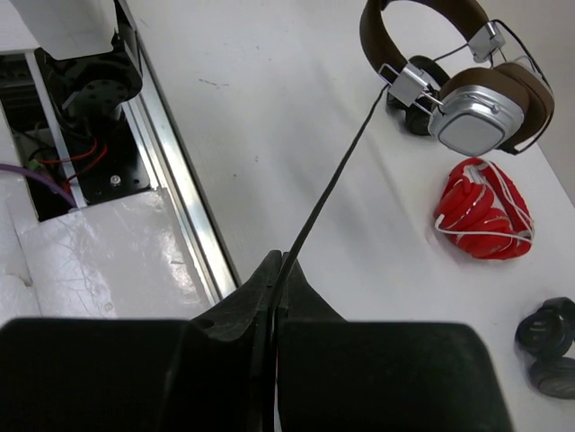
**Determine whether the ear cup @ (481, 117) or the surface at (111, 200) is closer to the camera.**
The ear cup @ (481, 117)

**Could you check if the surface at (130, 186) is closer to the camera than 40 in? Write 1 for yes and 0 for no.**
1

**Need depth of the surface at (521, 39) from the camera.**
Approximately 69.8 cm

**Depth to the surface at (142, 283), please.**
Approximately 36.9 cm

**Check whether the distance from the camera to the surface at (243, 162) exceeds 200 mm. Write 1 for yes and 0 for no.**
1

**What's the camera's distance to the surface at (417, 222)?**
Approximately 54.1 cm

